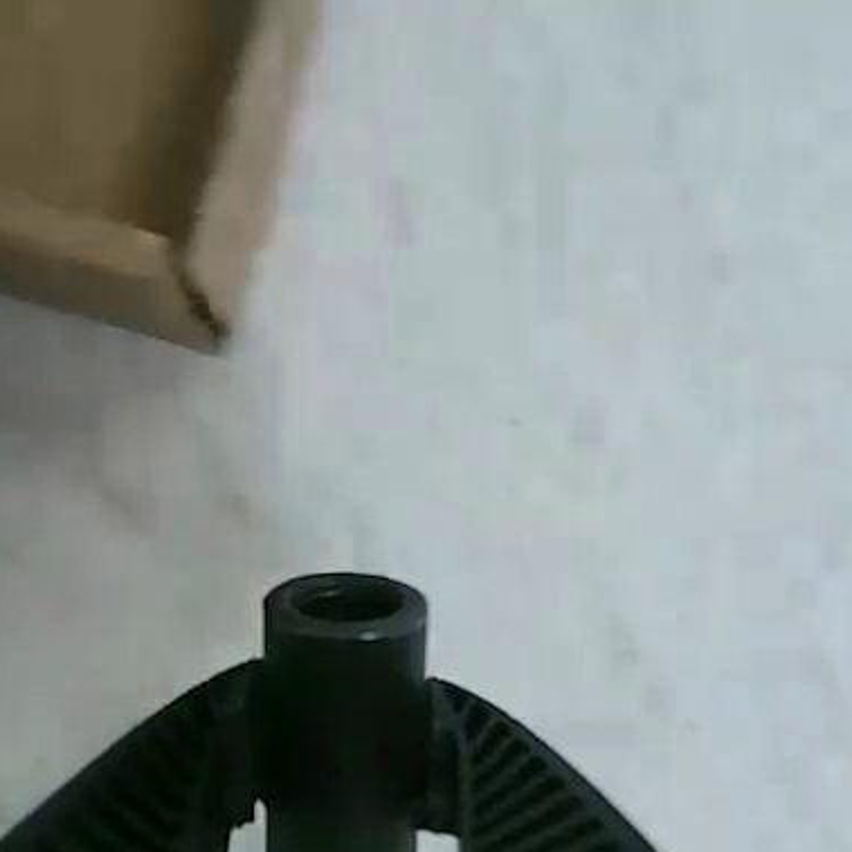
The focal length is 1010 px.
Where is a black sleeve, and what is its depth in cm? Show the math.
Location: (342, 776)
Edge pixels: (259, 741), (430, 741)
Apparent size = 430 - 259 = 171 px
Physical size: about 2.0 cm
Depth = focal length * physical size / apparent size = 1010 * 2.0 / 171 = 11.8 cm
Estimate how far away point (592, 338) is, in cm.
16.6
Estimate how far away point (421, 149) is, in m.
0.165
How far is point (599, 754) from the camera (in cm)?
16.8
